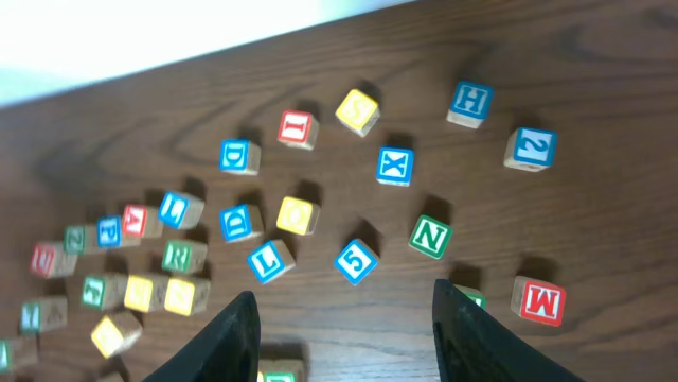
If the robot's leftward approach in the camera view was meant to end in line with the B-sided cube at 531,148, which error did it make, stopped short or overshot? overshot
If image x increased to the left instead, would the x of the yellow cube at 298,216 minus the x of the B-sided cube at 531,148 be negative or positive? positive
